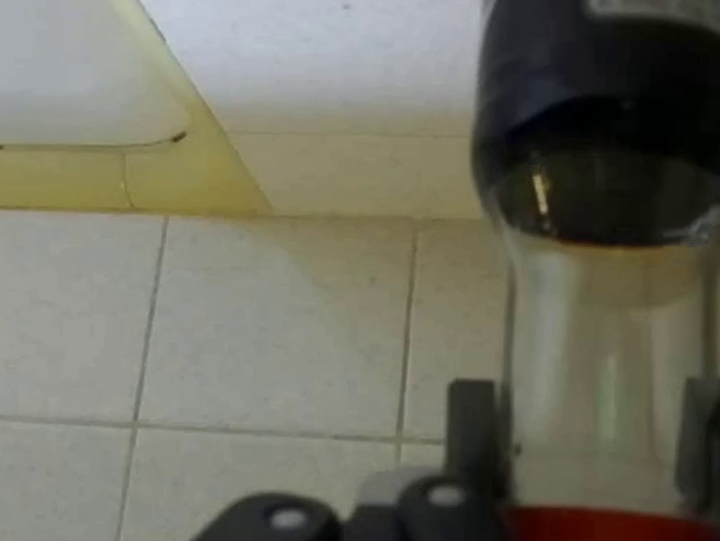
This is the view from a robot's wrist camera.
Input: The spot at pixel x=555, y=214 is how far from the camera in cm? Number only.
Output: 15.6
Input: The spot at pixel x=133, y=183 is how far from the camera in cm? Number only.
Output: 43.8
Input: The spot at pixel x=267, y=264 is how far from the camera in cm? Number only.
Output: 42.9
Input: The spot at pixel x=600, y=199 is how far from the camera in cm? Number only.
Output: 15.4
Input: The spot at pixel x=340, y=211 is how far from the camera in cm? Number only.
Output: 42.7
Input: The spot at pixel x=348, y=193 is how far from the camera in cm? Number only.
Output: 41.2
